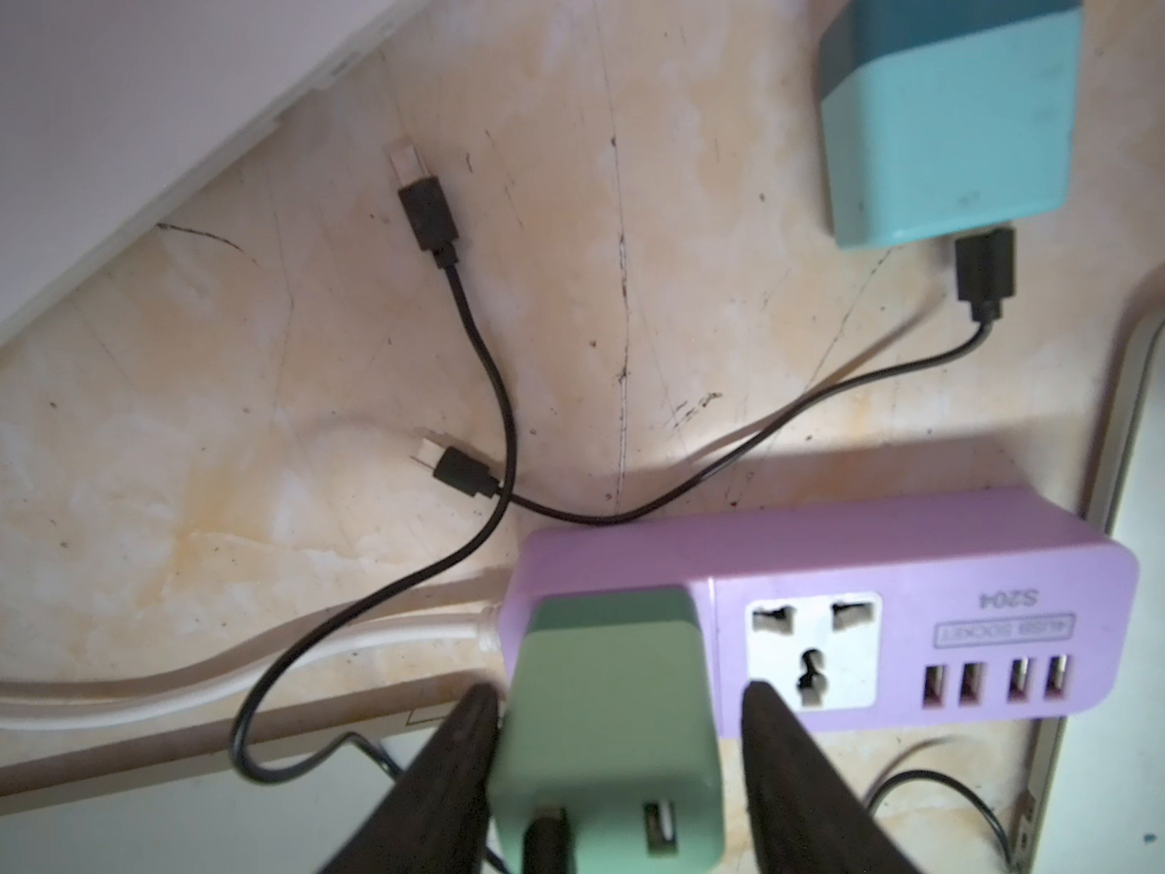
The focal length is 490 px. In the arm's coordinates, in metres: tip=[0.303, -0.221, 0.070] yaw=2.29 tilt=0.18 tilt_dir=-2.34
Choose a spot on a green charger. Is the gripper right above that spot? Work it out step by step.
Green charger: at (605, 765)
Where the gripper would land: (614, 709)
Gap right in the picture ≈ -0.002 m
Gap up in the picture ≈ 0.003 m
Picture right, in the arm's axes = (cos(yaw), sin(yaw)) = (cos(2.29), sin(2.29)) = (-0.659, 0.752)
Picture up, in the arm's axes = (-sin(yaw), cos(yaw)) = (-0.752, -0.659)
Move = gap right × picture right + gap up × picture up = -0.002 × (-0.659, 0.752) + 0.003 × (-0.752, -0.659) = (-0.001, -0.003) m
Target = tip + move = (0.303, -0.221) + (-0.001, -0.003) = (0.302, -0.224) m
Length of the move = √((-0.001)² + (-0.003)²) = 0.003 m
Lined up (within 0.02 m)? 0.003 < 0.02, so yes
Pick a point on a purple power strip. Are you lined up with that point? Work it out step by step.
Purple power strip: at (893, 552)
Where the gripper would land: (614, 709)
Gap right in the picture ≈ 0.069 m
Gap up in the picture ≈ 0.013 m
Picture right, in the arm's axes = (cos(yaw), sin(yaw)) = (cos(2.29), sin(2.29)) = (-0.659, 0.752)
Picture up, in the arm's axes = (-sin(yaw), cos(yaw)) = (-0.752, -0.659)
Move = gap right × picture right + gap up × picture up = 0.069 × (-0.659, 0.752) + 0.013 × (-0.752, -0.659) = (-0.055, 0.043) m
Target = tip + move = (0.303, -0.221) + (-0.055, 0.043) = (0.248, -0.178) m
Length of the move = √((-0.055)² + 0.043²) = 0.070 m
Lined up (within 0.02 m)? 0.070 ≥ 0.02, so no
